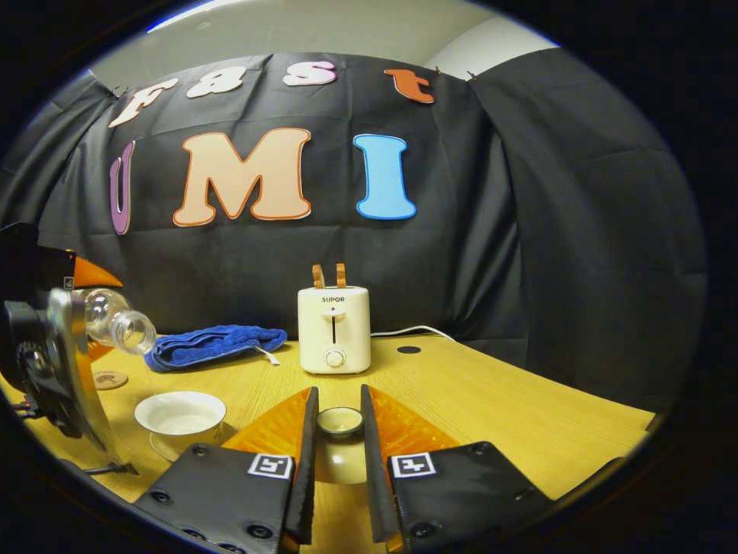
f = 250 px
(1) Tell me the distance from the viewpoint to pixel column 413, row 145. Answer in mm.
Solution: The camera is 690 mm from pixel column 413, row 145.
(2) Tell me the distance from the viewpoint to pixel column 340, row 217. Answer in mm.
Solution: The camera is 638 mm from pixel column 340, row 217.
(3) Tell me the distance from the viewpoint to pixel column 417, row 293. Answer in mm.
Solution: The camera is 693 mm from pixel column 417, row 293.
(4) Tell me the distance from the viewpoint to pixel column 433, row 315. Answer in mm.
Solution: The camera is 709 mm from pixel column 433, row 315.
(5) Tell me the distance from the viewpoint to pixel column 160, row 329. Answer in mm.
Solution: The camera is 528 mm from pixel column 160, row 329.
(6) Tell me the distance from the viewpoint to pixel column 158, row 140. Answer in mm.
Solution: The camera is 455 mm from pixel column 158, row 140.
